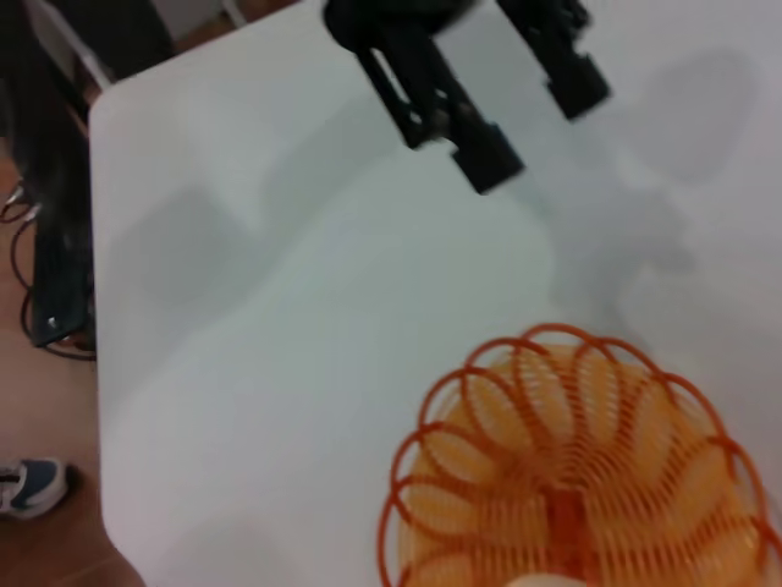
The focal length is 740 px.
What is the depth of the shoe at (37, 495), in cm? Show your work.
Actual span ~ 9.4 cm
Opposite edges: (37, 459), (37, 516)
Apparent span = 516 - 459 = 57 px
Distance = focal length * actual span / apparent span = 740 * 9.4 / 57 = 122.0 cm
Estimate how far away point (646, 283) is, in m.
0.385
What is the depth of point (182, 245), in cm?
49.0
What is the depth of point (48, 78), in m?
1.486
